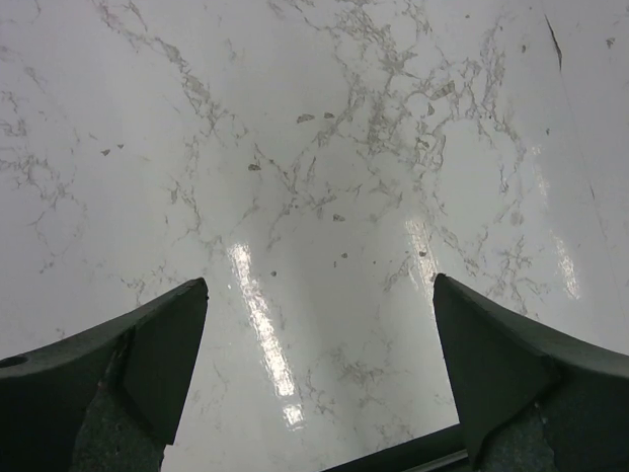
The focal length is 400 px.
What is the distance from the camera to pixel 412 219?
1.165ft

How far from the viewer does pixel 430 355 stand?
1.184 ft

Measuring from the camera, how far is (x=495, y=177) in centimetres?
35.9

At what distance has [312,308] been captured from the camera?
35.3 cm

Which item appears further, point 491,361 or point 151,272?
point 151,272

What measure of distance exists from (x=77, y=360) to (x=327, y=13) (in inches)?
13.83

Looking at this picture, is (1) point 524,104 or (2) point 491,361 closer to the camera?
(2) point 491,361

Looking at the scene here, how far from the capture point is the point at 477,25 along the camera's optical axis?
353 millimetres

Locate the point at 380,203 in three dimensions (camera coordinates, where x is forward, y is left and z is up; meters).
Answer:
(0.353, -0.059, 0.029)

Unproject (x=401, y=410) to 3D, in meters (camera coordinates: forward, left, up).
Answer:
(0.361, -0.080, -0.161)

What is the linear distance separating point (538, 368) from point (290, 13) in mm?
352

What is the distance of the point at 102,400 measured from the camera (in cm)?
8.0

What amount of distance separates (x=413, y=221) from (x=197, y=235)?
19.1 cm

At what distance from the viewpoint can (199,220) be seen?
0.344m

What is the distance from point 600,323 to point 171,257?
0.403 m

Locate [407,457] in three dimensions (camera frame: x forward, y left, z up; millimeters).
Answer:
(365, -87, -207)

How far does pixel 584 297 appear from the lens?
0.368 m

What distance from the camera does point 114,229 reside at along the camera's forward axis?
34.0cm

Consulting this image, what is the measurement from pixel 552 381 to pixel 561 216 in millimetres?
351

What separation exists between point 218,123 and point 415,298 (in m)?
0.233
